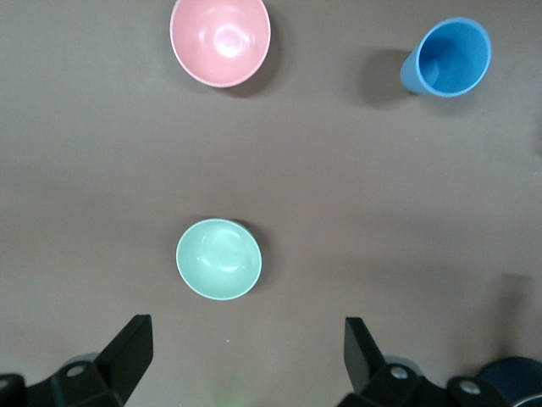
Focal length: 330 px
Where do I need to move, side to side and up and down, to be pointing at the pink bowl at (221, 37) in cm?
Answer: left by 6.1 centimetres, then up by 26.5 centimetres
For alignment with the matt pale green bowl at (218, 256), what lateral step should the arm take in cm?
Answer: left by 7.8 centimetres
How much reach is still needed along the approach axis to get level with the pink bowl at (221, 37) in cm?
Answer: 34.5 centimetres
